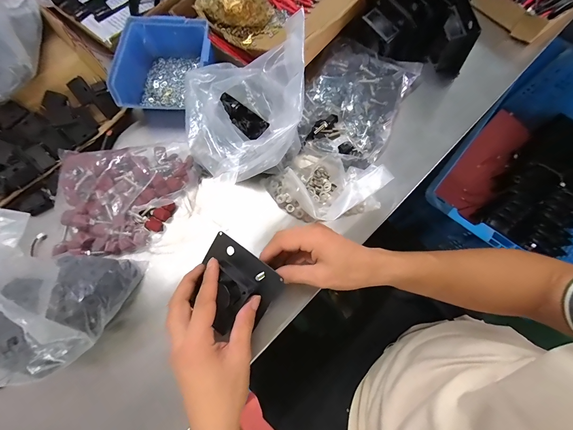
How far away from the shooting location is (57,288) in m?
0.277

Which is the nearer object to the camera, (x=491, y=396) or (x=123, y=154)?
(x=491, y=396)

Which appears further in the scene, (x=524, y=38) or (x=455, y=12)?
(x=524, y=38)

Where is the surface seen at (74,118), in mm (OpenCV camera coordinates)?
(-304, -139, 383)

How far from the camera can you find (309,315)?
580 millimetres

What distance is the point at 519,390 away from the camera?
0.254 meters

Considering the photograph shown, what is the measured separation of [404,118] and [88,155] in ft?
1.512

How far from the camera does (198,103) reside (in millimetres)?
318

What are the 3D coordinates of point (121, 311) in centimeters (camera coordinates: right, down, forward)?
(-20.8, 12.1, 33.7)

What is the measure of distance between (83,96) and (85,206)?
0.550 feet

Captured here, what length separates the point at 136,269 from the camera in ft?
1.138

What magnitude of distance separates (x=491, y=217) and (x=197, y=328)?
75.9cm

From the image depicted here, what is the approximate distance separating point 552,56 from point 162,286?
1.069 metres

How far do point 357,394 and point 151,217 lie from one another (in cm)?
44.2

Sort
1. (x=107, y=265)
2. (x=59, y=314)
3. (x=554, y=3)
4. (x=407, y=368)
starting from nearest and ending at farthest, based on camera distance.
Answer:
(x=59, y=314) < (x=107, y=265) < (x=407, y=368) < (x=554, y=3)

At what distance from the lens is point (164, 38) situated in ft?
1.344

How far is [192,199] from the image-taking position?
363 mm

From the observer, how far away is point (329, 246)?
28.1cm

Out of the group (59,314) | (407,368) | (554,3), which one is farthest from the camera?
(554,3)

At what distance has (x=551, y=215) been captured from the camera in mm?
684

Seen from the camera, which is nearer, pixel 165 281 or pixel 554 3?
pixel 165 281

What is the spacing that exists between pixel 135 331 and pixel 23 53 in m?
0.371

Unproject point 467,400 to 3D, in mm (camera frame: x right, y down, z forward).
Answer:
(195, 200, 288)
